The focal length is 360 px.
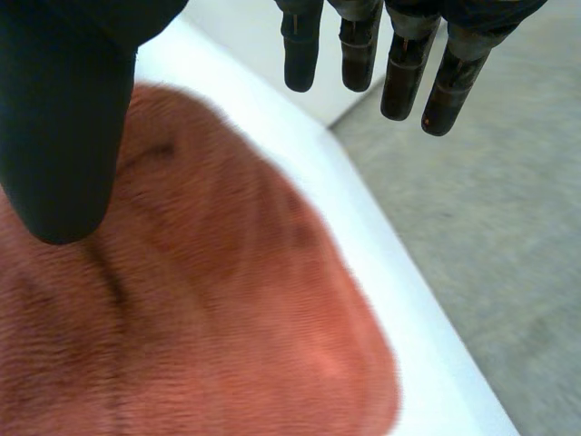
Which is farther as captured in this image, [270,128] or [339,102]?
[339,102]

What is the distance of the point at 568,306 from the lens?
521 mm

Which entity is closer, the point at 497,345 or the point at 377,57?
the point at 497,345

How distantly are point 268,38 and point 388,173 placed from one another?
1.193ft

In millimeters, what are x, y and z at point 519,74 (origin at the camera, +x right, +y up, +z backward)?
(425, 256, -647)

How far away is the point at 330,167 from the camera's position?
66.2 cm

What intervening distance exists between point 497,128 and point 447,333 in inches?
14.95

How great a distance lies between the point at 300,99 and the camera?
0.789 meters

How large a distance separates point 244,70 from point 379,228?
38.1 cm

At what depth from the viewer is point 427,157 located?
722 mm

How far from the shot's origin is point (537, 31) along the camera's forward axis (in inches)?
25.39

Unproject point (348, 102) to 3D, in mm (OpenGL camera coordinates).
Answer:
(145, 268, -850)

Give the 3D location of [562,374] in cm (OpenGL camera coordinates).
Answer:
(39.4, -22.8, -50.7)

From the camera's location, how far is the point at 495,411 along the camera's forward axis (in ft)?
1.644

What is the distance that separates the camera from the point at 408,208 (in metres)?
0.719

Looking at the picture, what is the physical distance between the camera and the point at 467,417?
16.52 inches

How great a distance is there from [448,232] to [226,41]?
1.733 feet

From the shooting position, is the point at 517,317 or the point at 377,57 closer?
the point at 517,317

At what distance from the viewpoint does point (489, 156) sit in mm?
644

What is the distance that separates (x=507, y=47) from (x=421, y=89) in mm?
167

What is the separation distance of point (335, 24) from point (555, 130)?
430 millimetres
